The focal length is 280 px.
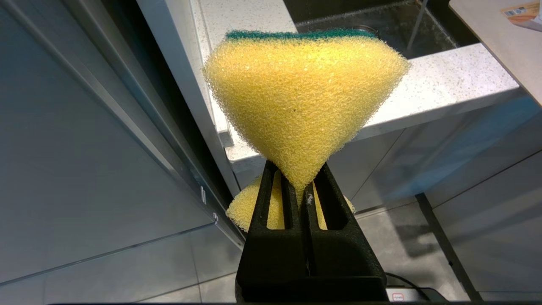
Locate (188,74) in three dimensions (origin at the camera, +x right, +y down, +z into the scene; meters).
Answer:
(-0.077, -0.074, 0.248)

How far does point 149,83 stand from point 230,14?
0.33m

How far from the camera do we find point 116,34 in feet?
0.65

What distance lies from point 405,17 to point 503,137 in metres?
0.42

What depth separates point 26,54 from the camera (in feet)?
0.48

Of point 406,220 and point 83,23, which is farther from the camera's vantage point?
point 406,220

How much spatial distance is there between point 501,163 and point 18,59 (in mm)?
967

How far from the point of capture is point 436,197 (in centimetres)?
105.7

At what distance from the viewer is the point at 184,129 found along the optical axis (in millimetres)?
332

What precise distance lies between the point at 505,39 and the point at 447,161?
15.61 inches

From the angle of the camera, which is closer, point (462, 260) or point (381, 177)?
point (381, 177)

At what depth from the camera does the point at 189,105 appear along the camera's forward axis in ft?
0.92

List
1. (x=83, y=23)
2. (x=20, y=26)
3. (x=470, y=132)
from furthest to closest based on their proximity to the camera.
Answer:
(x=470, y=132), (x=83, y=23), (x=20, y=26)

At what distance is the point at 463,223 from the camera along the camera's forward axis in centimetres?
95.8

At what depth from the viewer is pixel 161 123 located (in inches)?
10.51

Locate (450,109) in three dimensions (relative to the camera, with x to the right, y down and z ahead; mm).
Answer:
(274, -73, 422)

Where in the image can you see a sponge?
[302,97]

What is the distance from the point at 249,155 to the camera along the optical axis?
1.238 feet
